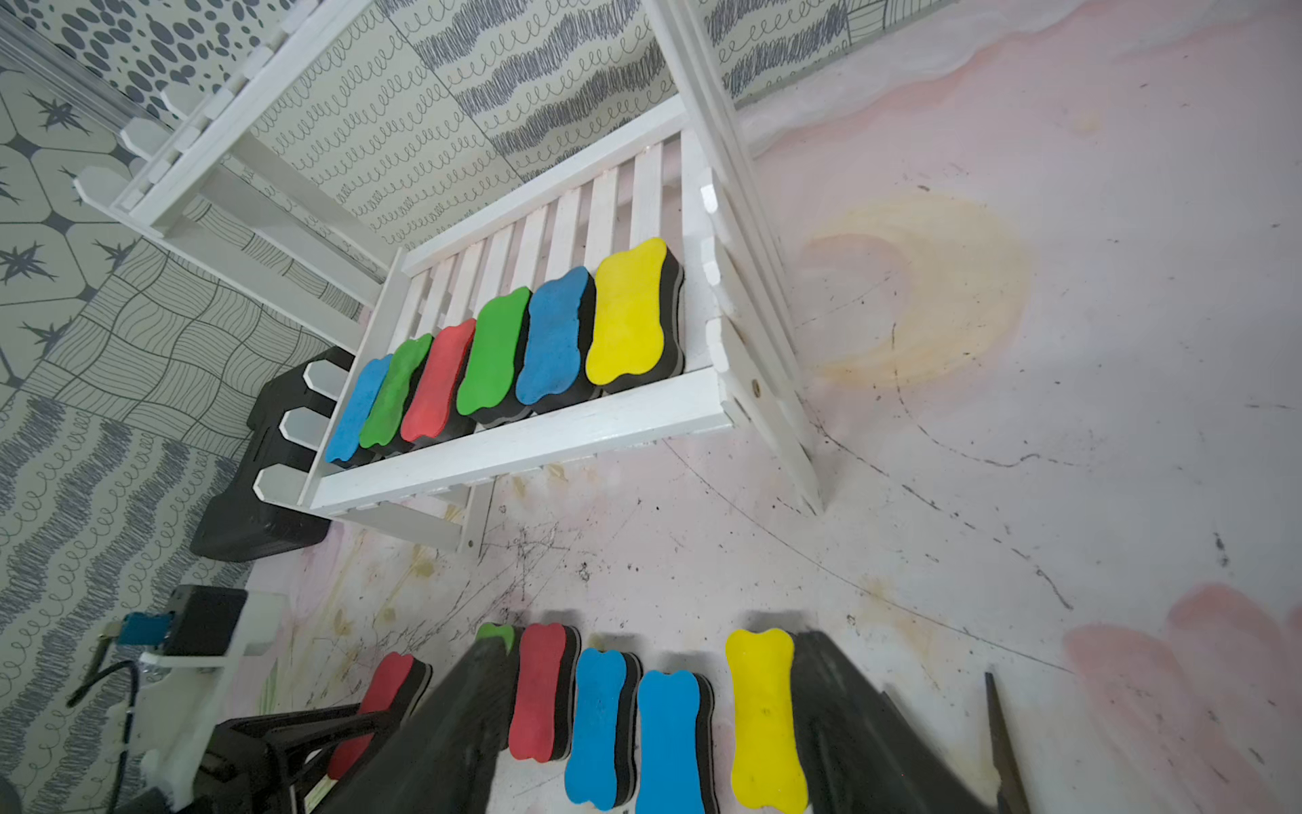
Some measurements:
1.8 cm wide hole, the yellow-topped shelf eraser seen at (635, 354) pass or not
Reply YES or NO.
NO
Give me the range from the camera to the blue eraser seen at (341, 453). A rough figure will do.
28 cm
Tell me the distance between the camera and the yellow-topped shelf eraser seen at (635, 354). A rough figure will do.
19 cm
